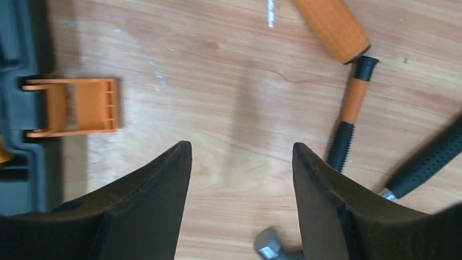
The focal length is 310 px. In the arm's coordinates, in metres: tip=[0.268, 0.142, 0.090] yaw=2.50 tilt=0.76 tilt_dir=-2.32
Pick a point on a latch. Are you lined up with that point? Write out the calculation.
Latch: pixel (72, 106)
Going straight down, the gripper lands at: (233, 124)
Error right in the picture ≈ -0.108 m
Error up in the picture ≈ 0.014 m
Picture right, in the arm's axes = (cos(yaw), sin(yaw)) = (cos(2.50), sin(2.50)) = (-0.801, 0.598)
Picture up, in the arm's axes = (-sin(yaw), cos(yaw)) = (-0.598, -0.801)
Move = error right × picture right + error up × picture up = -0.108 × (-0.801, 0.598) + 0.014 × (-0.598, -0.801) = (0.078, -0.076) m
Goal = tip + move = (0.268, 0.142) + (0.078, -0.076) = (0.346, 0.066) m
Length of the move = √(0.078² + (-0.076)²) = 0.109 m
Lined up (within 0.02 m)? 0.109 ≥ 0.02, so no
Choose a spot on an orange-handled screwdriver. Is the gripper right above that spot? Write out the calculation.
Orange-handled screwdriver: pixel (321, 7)
Going straight down, the gripper lands at: (233, 124)
Error right in the picture ≈ 0.054 m
Error up in the picture ≈ 0.078 m
Picture right, in the arm's axes = (cos(yaw), sin(yaw)) = (cos(2.50), sin(2.50)) = (-0.801, 0.598)
Picture up, in the arm's axes = (-sin(yaw), cos(yaw)) = (-0.598, -0.801)
Move = error right × picture right + error up × picture up = 0.054 × (-0.801, 0.598) + 0.078 × (-0.598, -0.801) = (-0.090, -0.030) m
Goal = tip + move = (0.268, 0.142) + (-0.090, -0.030) = (0.178, 0.112) m
Length of the move = √((-0.090)² + (-0.030)²) = 0.095 m
Lined up (within 0.02 m)? 0.095 ≥ 0.02, so no
